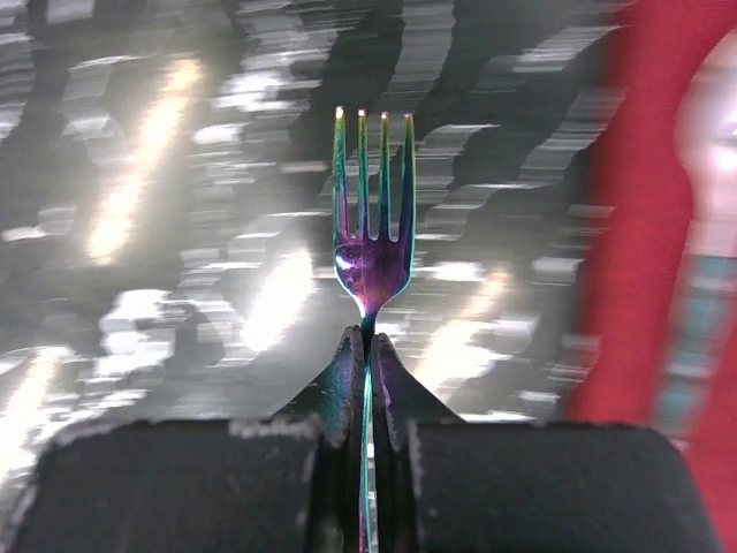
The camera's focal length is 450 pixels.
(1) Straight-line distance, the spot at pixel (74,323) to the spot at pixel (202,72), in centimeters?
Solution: 12.9 cm
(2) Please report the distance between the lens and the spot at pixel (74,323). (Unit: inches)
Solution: 8.2 in
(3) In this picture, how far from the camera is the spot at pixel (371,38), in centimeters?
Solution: 17.3 cm
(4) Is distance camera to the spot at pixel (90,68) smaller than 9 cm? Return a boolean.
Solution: False
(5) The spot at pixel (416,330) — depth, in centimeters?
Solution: 21.8 cm
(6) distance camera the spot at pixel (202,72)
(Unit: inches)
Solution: 6.9 in
